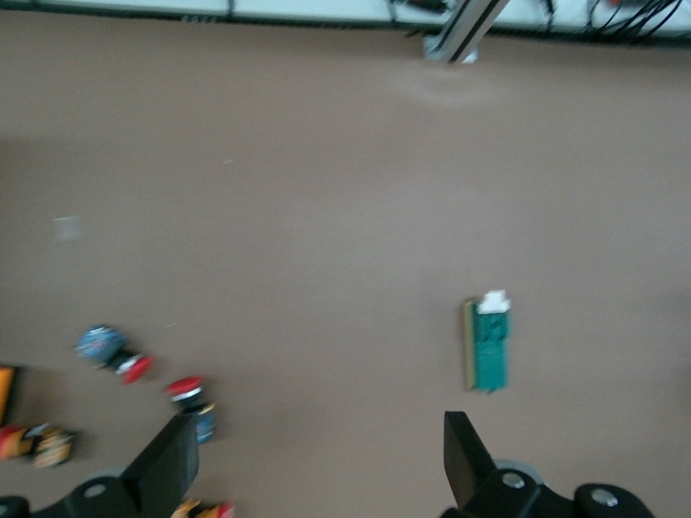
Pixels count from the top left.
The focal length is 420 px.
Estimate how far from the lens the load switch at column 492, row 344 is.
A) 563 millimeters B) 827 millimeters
A)

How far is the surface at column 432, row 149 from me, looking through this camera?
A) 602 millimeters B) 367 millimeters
A)

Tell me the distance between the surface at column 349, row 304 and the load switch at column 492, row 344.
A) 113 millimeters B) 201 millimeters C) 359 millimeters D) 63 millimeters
B)

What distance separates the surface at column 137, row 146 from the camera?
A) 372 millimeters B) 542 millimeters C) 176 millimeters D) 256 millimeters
B)

